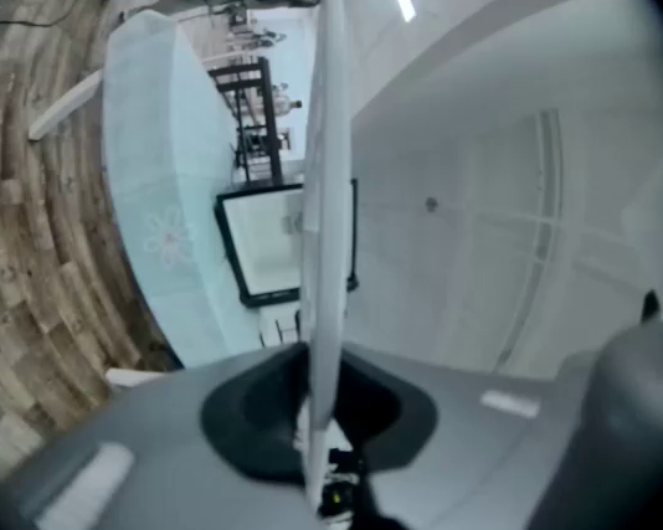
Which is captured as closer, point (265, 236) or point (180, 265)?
point (180, 265)

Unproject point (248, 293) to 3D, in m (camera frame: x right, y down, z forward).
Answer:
(-0.311, 0.113, 0.666)

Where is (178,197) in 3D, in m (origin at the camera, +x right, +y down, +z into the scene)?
(-0.333, -0.143, 0.314)

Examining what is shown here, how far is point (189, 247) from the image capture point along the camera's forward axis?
0.358 meters

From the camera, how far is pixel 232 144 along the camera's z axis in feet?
2.690

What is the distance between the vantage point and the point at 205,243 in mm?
425

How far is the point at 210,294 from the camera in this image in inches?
16.62

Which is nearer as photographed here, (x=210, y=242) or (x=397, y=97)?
(x=210, y=242)

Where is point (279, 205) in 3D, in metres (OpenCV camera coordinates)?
(-0.211, -0.246, 0.725)

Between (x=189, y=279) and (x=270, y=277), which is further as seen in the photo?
(x=270, y=277)

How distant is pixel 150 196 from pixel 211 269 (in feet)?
0.789

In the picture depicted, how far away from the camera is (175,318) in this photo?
0.408 m

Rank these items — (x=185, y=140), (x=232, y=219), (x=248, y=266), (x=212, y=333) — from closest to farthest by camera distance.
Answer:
1. (x=185, y=140)
2. (x=212, y=333)
3. (x=232, y=219)
4. (x=248, y=266)

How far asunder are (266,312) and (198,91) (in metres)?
0.834

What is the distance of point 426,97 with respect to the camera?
1.264m

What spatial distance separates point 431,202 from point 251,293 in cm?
281.3

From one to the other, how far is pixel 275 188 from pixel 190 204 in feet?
0.786

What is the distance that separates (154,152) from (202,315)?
0.421 m

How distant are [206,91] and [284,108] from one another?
3181mm

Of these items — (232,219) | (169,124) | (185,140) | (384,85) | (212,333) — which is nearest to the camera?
(169,124)

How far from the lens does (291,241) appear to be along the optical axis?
2.707 ft

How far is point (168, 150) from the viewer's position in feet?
0.891

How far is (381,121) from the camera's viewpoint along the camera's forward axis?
1925 millimetres
